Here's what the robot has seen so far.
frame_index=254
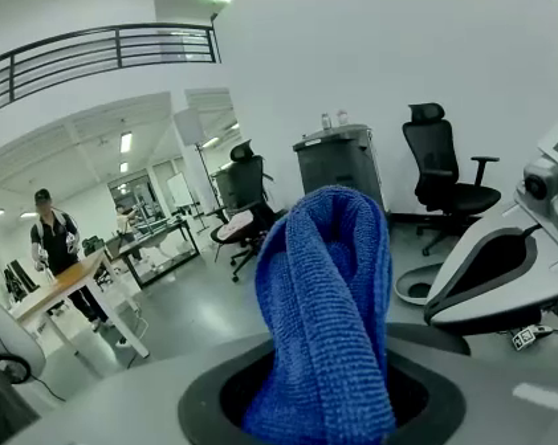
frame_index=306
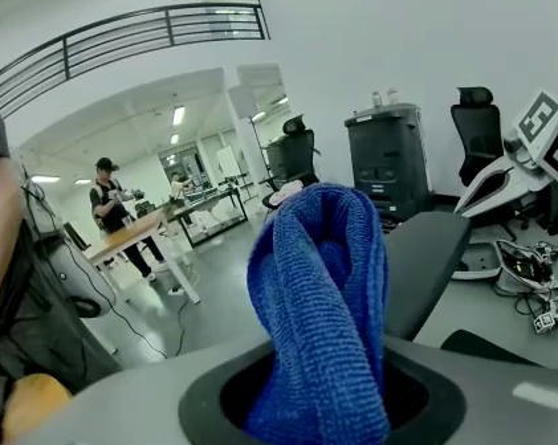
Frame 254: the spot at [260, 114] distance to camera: 2.75 m
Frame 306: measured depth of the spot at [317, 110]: 2.71 m
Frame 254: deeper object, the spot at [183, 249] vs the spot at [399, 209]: the spot at [183, 249]
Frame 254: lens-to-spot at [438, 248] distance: 1.30 m
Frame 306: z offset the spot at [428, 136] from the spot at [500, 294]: 0.95 m
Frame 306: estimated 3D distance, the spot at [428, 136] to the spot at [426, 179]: 0.57 m
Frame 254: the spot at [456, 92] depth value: 1.10 m
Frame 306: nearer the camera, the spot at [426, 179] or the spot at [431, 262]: the spot at [431, 262]
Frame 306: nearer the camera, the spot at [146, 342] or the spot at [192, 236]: the spot at [146, 342]
